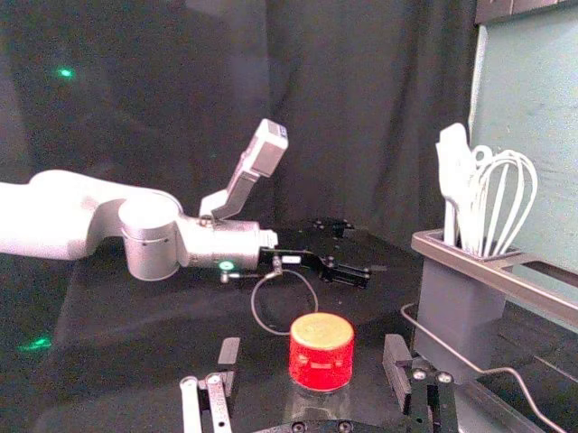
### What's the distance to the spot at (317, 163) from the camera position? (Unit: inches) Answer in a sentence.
Looking through the camera, the spot at (317, 163) is about 33.8 inches away.

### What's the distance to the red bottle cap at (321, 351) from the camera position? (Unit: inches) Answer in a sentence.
Looking through the camera, the red bottle cap at (321, 351) is about 5.9 inches away.

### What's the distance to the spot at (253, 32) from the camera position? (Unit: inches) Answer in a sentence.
Looking through the camera, the spot at (253, 32) is about 28.8 inches away.

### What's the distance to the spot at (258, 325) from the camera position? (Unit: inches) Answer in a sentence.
Looking through the camera, the spot at (258, 325) is about 18.0 inches away.

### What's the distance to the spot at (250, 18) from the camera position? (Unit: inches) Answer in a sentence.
Looking through the camera, the spot at (250, 18) is about 28.5 inches away.

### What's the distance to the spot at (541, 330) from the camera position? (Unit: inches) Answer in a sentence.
Looking through the camera, the spot at (541, 330) is about 18.0 inches away.

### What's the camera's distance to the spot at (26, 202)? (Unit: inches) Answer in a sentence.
The spot at (26, 202) lies at roughly 13.5 inches from the camera.

